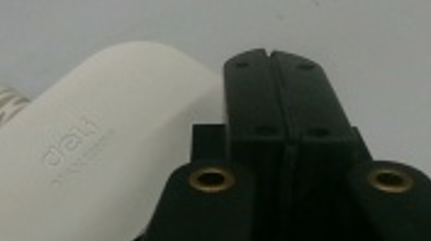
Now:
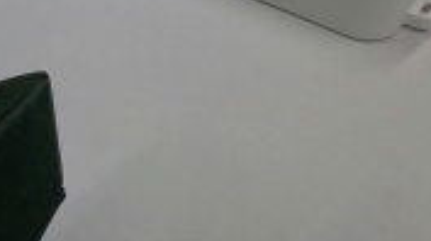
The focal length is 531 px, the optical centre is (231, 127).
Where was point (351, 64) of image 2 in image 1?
out of view
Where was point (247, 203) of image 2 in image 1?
out of view
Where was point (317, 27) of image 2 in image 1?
out of view
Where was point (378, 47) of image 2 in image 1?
out of view
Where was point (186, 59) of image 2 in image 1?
out of view
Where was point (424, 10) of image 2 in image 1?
out of view
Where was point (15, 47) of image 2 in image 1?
out of view
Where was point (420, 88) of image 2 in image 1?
out of view
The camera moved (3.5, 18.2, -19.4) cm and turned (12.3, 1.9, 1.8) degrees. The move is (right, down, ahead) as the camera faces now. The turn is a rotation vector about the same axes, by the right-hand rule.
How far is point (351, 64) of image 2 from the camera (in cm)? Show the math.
Match in image 1: out of view, so can't triangulate
Estimated depth ≈ 22.2 cm
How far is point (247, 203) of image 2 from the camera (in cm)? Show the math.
Match in image 1: out of view, so can't triangulate
Estimated depth ≈ 16.7 cm
